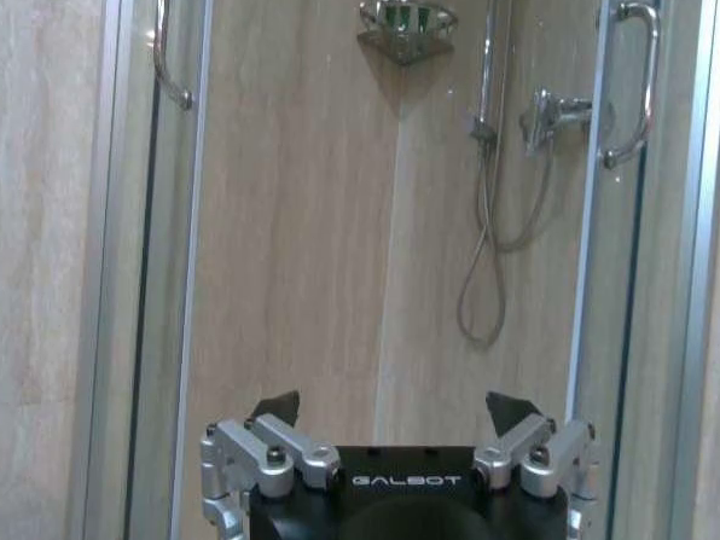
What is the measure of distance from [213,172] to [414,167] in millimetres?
660

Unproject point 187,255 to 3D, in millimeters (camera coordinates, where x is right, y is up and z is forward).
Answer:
(-225, 14, 525)

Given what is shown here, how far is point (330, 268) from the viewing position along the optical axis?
1280mm

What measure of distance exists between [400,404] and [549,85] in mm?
840

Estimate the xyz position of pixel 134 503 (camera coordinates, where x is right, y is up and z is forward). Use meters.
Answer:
(-0.317, -0.247, 0.563)

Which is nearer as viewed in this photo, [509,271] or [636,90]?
[636,90]

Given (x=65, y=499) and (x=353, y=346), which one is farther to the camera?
(x=353, y=346)

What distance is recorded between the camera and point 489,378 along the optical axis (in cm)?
108.0

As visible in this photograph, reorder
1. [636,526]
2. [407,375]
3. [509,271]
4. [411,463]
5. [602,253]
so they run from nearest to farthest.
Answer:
[411,463]
[602,253]
[636,526]
[509,271]
[407,375]

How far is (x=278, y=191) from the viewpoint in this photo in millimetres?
1153

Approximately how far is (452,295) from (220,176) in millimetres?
706

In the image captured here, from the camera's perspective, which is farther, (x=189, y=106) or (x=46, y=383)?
(x=46, y=383)

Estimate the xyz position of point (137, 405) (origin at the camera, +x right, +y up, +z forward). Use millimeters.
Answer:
(-317, -145, 571)

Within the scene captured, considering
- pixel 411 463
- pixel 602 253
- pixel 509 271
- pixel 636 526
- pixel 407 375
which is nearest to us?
pixel 411 463

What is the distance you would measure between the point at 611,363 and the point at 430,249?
78.4 centimetres

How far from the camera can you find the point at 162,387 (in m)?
0.546

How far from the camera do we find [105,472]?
840mm

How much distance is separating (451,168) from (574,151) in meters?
0.371

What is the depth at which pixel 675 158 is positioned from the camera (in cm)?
78.3

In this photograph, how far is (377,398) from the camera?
4.582 ft

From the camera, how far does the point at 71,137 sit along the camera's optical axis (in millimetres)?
837

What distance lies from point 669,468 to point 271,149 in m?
1.095

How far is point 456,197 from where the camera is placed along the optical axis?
47.75 inches
